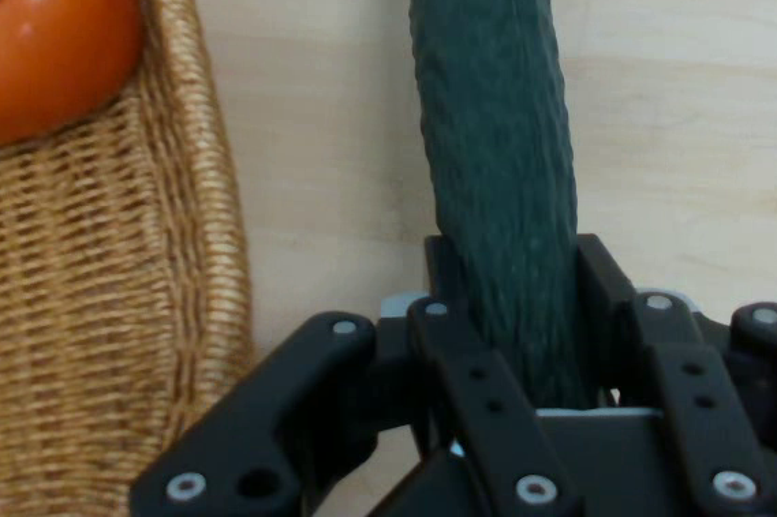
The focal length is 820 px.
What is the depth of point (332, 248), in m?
0.278
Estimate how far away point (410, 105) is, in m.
0.288
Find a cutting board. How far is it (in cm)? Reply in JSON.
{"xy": [682, 67], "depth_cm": 27.5}
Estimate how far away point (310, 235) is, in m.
0.281
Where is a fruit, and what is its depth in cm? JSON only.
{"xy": [33, 6], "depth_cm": 24.3}
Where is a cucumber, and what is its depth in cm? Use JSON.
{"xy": [497, 135], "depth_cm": 18.0}
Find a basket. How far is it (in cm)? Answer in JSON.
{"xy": [109, 314], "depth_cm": 27.4}
